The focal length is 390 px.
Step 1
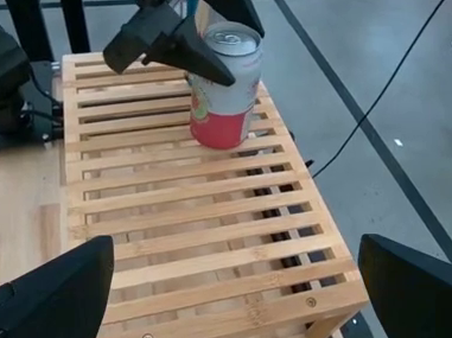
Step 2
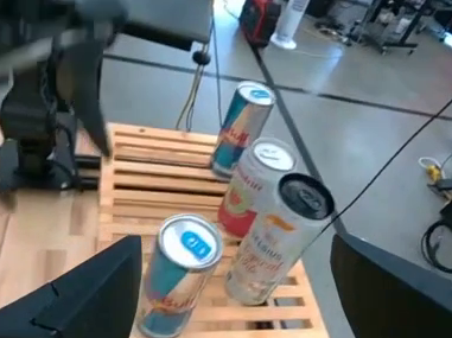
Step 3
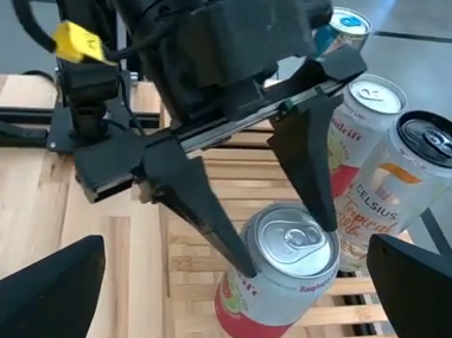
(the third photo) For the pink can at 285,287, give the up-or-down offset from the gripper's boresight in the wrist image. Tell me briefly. Moving 0.081 m down aligns it.
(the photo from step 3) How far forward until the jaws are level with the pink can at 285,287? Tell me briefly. Approx. 0.092 m.
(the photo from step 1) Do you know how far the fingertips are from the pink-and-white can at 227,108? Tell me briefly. It measures 0.283 m.
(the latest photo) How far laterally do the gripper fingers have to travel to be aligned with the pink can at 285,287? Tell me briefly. 0.037 m to the right.
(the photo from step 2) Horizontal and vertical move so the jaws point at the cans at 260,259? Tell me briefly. Approximately 0.043 m to the right and 0.144 m down.
